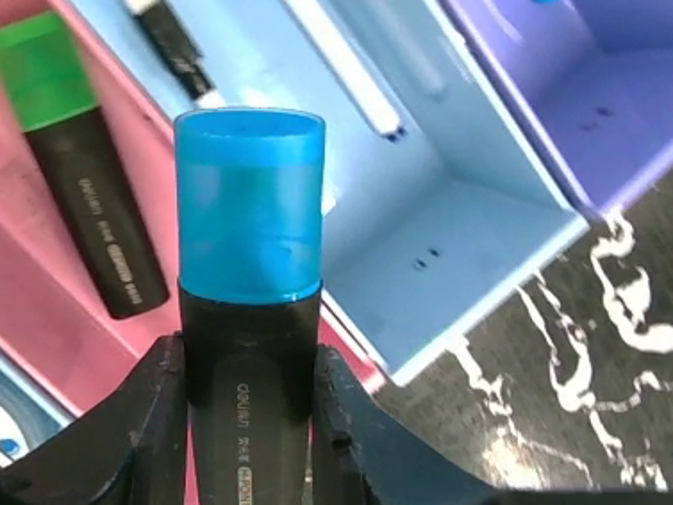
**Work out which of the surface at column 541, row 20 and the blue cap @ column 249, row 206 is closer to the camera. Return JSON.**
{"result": "blue cap @ column 249, row 206"}

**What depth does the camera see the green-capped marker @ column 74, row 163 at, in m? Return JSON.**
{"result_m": 0.22}

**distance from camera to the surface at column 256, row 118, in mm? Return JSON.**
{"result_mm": 118}

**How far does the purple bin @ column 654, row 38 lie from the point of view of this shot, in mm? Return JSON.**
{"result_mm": 252}

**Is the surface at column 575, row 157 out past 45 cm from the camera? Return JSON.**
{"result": false}

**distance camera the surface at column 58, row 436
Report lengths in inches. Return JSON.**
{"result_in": 3}

